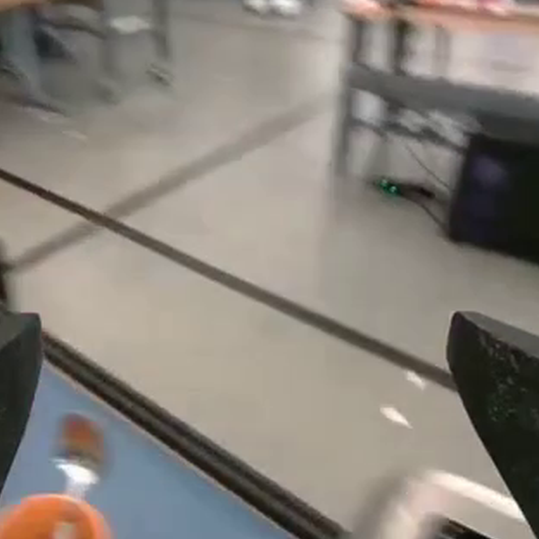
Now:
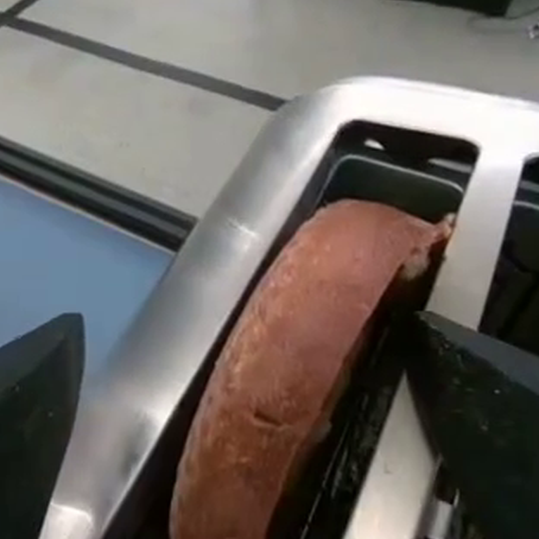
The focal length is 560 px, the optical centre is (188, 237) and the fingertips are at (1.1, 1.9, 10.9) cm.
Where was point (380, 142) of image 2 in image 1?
[461, 529]
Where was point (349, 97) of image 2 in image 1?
[432, 492]
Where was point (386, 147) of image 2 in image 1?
[464, 533]
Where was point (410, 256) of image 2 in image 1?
out of view
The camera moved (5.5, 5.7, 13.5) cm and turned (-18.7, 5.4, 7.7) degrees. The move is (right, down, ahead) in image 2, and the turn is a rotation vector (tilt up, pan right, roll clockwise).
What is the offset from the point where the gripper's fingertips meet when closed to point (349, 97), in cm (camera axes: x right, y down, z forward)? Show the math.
Same point in image 1: (432, 492)
Lens distortion: small
Corrected for the turn = (432, 492) rotated by (18.7, -5.4, -7.7) degrees = (372, 262)
Parallax in y = 262 − 97 = 165 px
Pixels from centre = 262 − 237 = 25 px
Depth = (focal length × move down − pixels from centre × move ahead) / parallax = (560 × 5.7 − 25 × 13.5) / 165 = (3192 − 337.5) / 165 = 2854.5 / 165 = 17.3 cm
Right of the camera = (x − centre x) × depth / focal length = (349 − 188) × 17.3 / 560 = 5.0 cm
Down from the camera = (y − centre y) × depth / focal length = (97 − 237) × 17.3 / 560 = -4.3 cm
From the fingertips = (right, down, depth) − fingertips = (5.0, -4.3, 17.3) − (1.1, 1.9, 10.9) = (3.9, -6.2, 6.4) cm
Between the fingers? no
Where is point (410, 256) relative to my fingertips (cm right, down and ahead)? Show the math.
Same point in image 1: out of view, so can't triangulate
Depth by eye ≈ 9.5 cm
Right of the camera = (x − centre x) × depth / focal length = (410 − 188) × 9.5 / 560 = 3.8 cm
Down from the camera = (y − centre y) × depth / focal length = (256 − 237) × 9.5 / 560 = 0.3 cm
From the fingertips = (right, down, depth) − fingertips = (3.8, 0.3, 9.5) − (1.1, 1.9, 10.9) = (2.7, -1.6, -1.4) cm
Between the fingers? no
